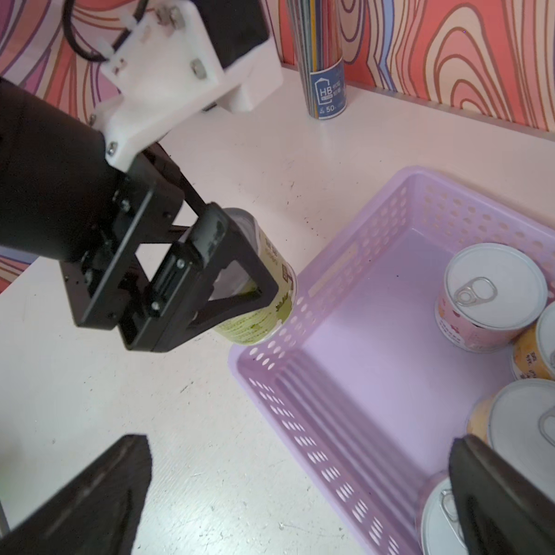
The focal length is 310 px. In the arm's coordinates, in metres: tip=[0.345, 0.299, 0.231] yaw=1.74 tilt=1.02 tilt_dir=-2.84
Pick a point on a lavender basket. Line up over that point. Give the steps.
Lavender basket: at (364, 390)
Going straight down, the gripper lands at: (356, 469)
Error right in the picture ≈ 0.013 m
Error up in the picture ≈ 0.065 m
Picture right, in the arm's axes = (cos(yaw), sin(yaw)) = (cos(1.74), sin(1.74)) = (-0.168, 0.986)
Picture up, in the arm's axes = (-sin(yaw), cos(yaw)) = (-0.986, -0.168)
Move = error right × picture right + error up × picture up = 0.013 × (-0.168, 0.986) + 0.065 × (-0.986, -0.168) = (-0.066, 0.002) m
Target = tip + move = (0.345, 0.299) + (-0.066, 0.002) = (0.279, 0.301) m
Length of the move = √((-0.066)² + 0.002²) = 0.066 m
Lined up already (within 0.02 m)? 0.066 ≥ 0.02, so no
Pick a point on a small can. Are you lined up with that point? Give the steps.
Small can: at (494, 295)
Going straight down, the gripper lands at: (356, 469)
Error right in the picture ≈ 0.128 m
Error up in the picture ≈ 0.117 m
Picture right, in the arm's axes = (cos(yaw), sin(yaw)) = (cos(1.74), sin(1.74)) = (-0.168, 0.986)
Picture up, in the arm's axes = (-sin(yaw), cos(yaw)) = (-0.986, -0.168)
Move = error right × picture right + error up × picture up = 0.128 × (-0.168, 0.986) + 0.117 × (-0.986, -0.168) = (-0.137, 0.107) m
Target = tip + move = (0.345, 0.299) + (-0.137, 0.107) = (0.208, 0.406) m
Length of the move = √((-0.137)² + 0.107²) = 0.174 m
Lined up (within 0.02 m)? 0.174 ≥ 0.02, so no
